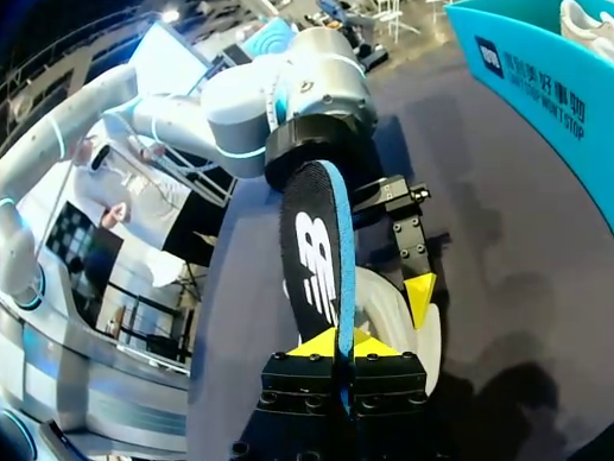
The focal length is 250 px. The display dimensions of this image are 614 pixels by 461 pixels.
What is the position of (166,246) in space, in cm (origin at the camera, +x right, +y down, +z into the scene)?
(-71.5, 7.4, 112.3)

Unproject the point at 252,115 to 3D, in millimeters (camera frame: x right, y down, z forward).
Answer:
(-68, -135, 271)

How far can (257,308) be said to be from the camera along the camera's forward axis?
351 mm

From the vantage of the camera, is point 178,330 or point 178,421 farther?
point 178,330

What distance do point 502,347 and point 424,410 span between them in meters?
0.137

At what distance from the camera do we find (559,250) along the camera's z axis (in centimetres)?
12.6

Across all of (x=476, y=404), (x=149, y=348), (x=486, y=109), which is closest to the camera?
(x=476, y=404)

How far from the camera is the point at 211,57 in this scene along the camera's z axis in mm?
3827

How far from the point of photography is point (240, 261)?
1.490ft

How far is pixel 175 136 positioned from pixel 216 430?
473 millimetres

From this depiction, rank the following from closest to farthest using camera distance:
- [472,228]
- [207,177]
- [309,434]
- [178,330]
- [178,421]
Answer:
[309,434] → [472,228] → [178,421] → [178,330] → [207,177]

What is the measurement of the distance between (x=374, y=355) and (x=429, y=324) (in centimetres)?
11.5

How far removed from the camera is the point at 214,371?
347 millimetres

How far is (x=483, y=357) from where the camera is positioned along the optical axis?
0.449ft

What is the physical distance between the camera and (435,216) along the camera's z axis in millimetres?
233

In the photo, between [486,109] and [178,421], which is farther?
[178,421]

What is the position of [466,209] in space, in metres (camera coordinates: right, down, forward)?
(0.157, -0.022, 0.211)

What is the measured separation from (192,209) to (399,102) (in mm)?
1107

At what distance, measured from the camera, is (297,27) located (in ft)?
7.262

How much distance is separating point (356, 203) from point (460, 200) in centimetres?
12.3

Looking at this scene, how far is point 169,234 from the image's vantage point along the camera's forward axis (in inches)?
44.34

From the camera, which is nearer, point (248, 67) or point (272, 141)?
point (272, 141)

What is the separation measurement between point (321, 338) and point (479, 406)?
5.77 inches
